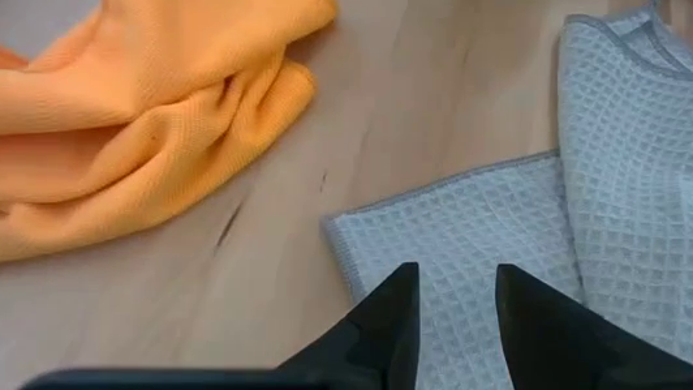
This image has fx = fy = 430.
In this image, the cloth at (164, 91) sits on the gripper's left.
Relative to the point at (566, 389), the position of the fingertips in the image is higher.
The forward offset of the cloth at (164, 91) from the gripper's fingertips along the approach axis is 0.116 meters.
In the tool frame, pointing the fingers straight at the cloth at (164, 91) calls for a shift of 0.129 meters to the left and 0.042 meters up.
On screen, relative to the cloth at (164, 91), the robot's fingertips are lower.
